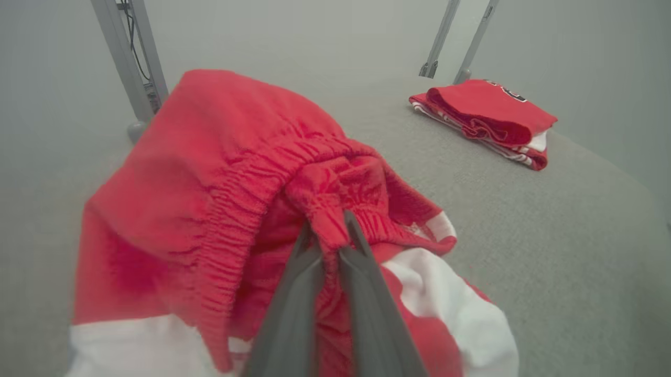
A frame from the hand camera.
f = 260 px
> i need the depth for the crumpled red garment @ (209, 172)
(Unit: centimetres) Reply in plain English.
The crumpled red garment @ (209, 172) has a depth from the camera of 10.3 centimetres.
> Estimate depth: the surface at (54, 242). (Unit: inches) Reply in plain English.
From where the picture was taken, the surface at (54, 242) is about 6.4 inches away.
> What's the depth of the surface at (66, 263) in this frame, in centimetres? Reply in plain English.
In camera coordinates, the surface at (66, 263) has a depth of 15.3 centimetres.
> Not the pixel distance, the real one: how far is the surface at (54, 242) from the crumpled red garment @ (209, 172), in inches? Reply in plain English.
The segment joining the surface at (54, 242) and the crumpled red garment @ (209, 172) has a length of 6.1 inches.
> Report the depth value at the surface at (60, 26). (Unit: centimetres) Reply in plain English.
Relative to the camera, the surface at (60, 26) sits at a depth of 32.4 centimetres.
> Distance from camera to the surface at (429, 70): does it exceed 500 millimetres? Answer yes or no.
yes
